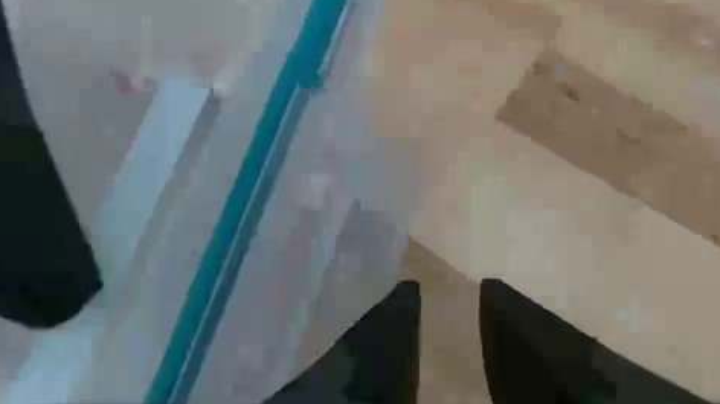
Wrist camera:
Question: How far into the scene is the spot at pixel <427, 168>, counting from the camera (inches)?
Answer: ~6.4 inches

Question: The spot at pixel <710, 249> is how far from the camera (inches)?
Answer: ~5.1 inches

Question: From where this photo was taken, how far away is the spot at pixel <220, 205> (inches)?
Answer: ~7.3 inches

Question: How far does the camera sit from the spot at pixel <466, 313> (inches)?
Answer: ~5.8 inches

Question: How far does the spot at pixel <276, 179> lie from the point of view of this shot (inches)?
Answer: ~7.1 inches

